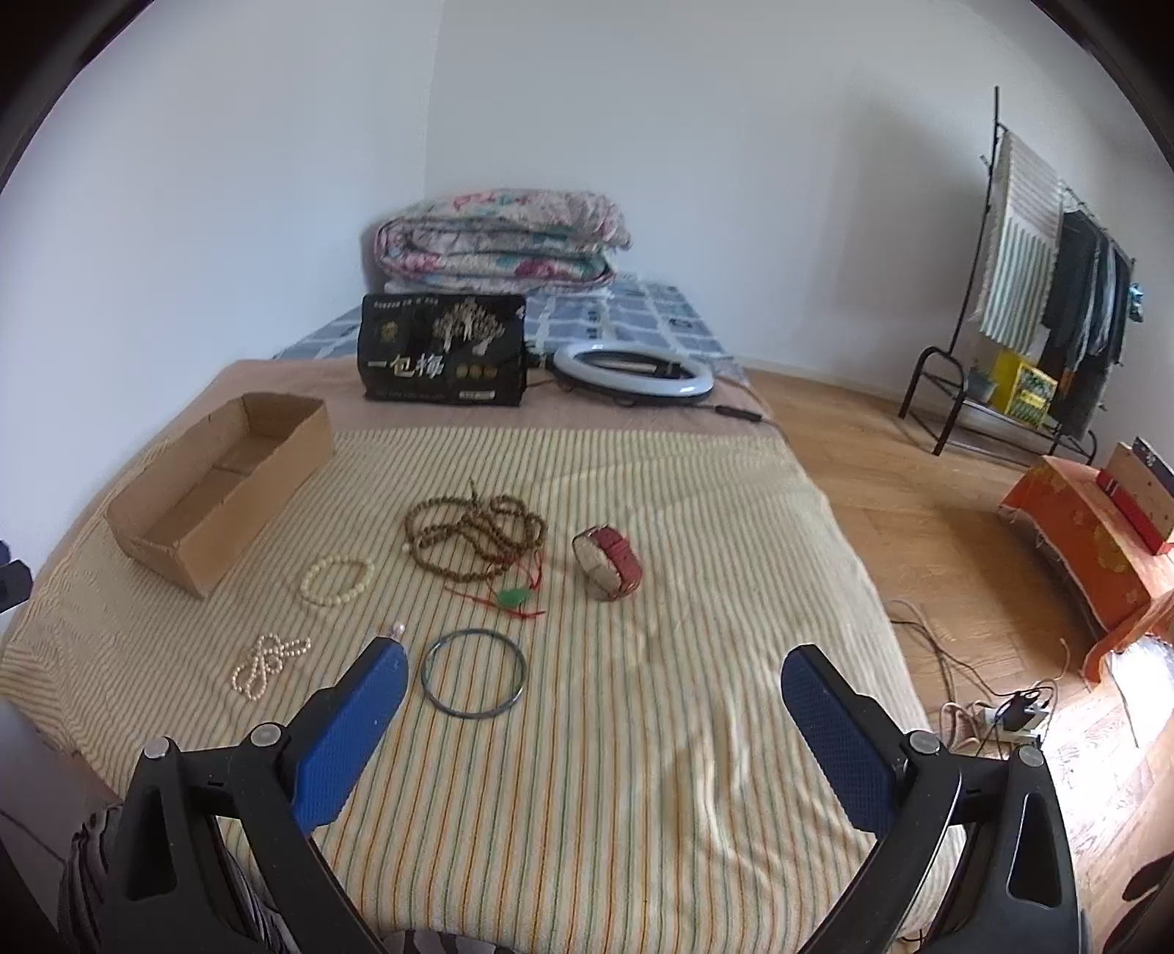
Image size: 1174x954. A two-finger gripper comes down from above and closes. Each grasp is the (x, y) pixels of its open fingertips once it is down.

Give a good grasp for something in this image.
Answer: [[560, 555], [657, 583]]

